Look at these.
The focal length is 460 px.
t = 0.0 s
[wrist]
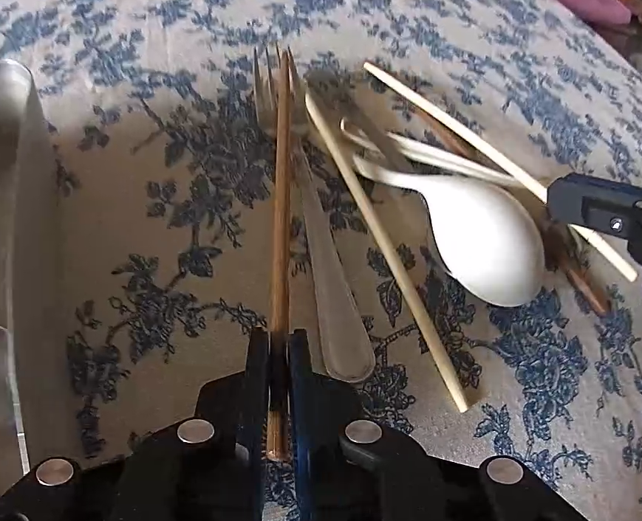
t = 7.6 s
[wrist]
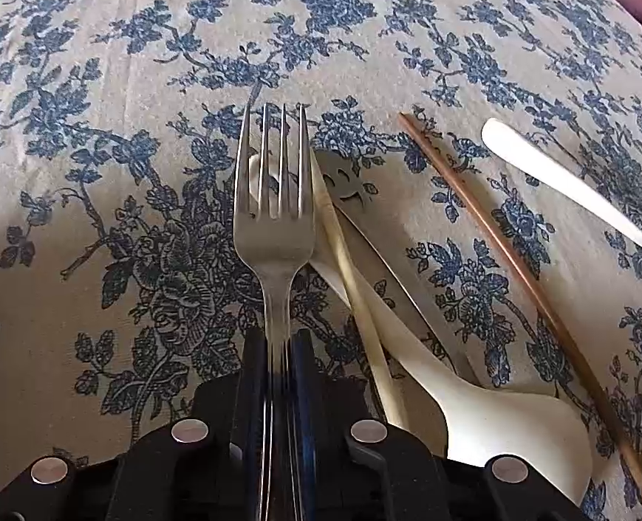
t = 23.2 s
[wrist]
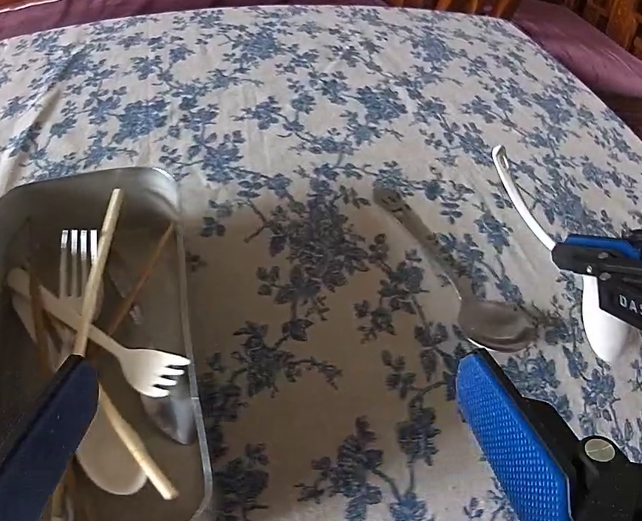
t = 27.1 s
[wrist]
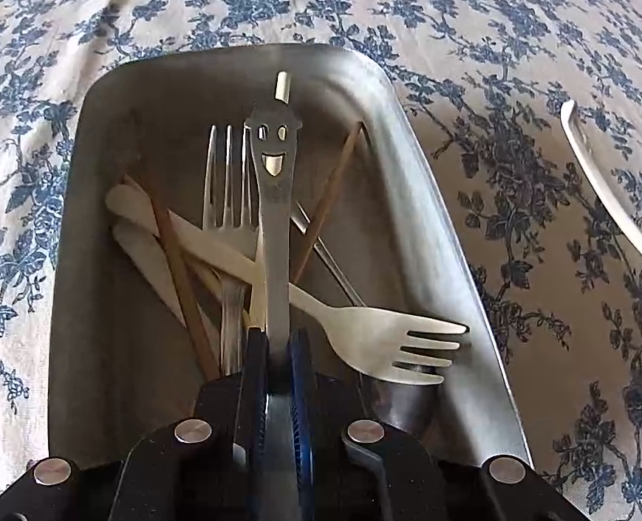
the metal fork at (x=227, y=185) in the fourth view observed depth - 16.8 centimeters
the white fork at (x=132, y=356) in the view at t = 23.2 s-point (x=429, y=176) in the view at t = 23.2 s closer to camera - The white fork at (x=132, y=356) in the view at t = 23.2 s
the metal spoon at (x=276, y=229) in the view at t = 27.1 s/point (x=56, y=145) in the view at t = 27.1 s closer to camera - The metal spoon at (x=276, y=229) in the view at t = 27.1 s
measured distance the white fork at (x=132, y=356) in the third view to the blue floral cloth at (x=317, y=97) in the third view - 31.0 centimeters
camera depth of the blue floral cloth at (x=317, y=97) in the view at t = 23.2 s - 42.4 centimeters
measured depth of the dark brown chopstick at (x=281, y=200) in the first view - 16.7 centimeters
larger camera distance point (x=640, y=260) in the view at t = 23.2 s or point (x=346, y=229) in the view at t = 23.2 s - Point (x=346, y=229) in the view at t = 23.2 s
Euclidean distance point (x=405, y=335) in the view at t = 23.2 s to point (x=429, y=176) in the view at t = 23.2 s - 15.3 centimeters
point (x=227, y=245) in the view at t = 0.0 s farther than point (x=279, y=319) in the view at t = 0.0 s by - 5.3 centimeters
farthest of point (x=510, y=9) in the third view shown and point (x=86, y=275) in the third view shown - Point (x=510, y=9) in the third view shown
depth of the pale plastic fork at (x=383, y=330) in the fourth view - 15.0 centimeters
